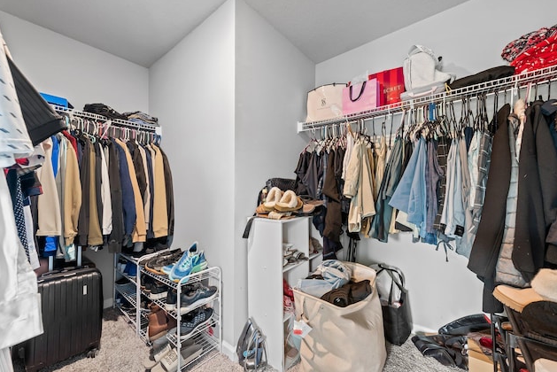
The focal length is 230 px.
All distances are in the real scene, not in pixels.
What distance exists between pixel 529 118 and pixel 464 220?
56 centimetres

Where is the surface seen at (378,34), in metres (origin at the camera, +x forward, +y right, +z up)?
(1.97, 0.86, 1.30)

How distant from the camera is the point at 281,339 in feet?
4.86

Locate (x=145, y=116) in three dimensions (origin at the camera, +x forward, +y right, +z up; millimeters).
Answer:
(2195, -1251, 656)

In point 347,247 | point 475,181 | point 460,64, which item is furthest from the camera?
point 347,247

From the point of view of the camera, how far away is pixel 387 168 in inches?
63.8

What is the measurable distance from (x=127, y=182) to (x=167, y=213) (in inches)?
15.8

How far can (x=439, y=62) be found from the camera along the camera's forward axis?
1.72 meters

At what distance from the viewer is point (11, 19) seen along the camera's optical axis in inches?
69.9

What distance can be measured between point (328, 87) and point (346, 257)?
5.10 ft

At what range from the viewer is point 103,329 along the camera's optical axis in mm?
1888

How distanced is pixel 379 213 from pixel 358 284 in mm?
518

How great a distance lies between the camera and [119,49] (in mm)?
2212

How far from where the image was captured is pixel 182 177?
2.04 meters

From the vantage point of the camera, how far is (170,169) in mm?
2154

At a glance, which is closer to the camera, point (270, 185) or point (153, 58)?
point (270, 185)

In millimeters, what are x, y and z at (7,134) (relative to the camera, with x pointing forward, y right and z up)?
(484, -560, 107)

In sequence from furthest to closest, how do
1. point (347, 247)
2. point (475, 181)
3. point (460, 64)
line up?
point (347, 247)
point (460, 64)
point (475, 181)

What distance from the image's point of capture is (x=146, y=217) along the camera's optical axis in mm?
1894

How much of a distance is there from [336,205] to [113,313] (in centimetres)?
226

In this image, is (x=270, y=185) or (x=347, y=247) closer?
(x=270, y=185)

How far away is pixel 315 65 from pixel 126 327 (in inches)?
118

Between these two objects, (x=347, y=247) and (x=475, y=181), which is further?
(x=347, y=247)
